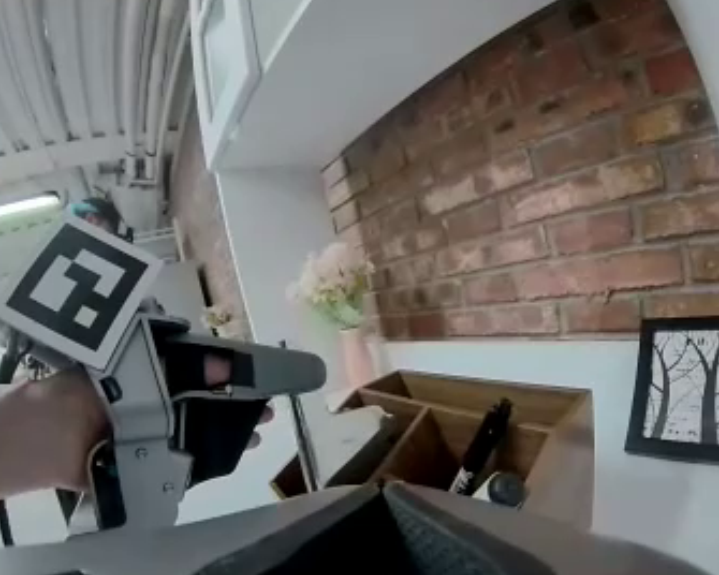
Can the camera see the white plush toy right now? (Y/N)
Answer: N
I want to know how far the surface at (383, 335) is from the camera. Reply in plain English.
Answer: 804 mm or so.
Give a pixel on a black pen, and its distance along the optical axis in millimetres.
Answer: (481, 449), 159 mm
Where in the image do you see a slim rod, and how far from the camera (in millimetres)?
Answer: (307, 449), 209 mm
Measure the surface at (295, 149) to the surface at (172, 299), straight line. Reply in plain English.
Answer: Roughly 2182 mm in a straight line.
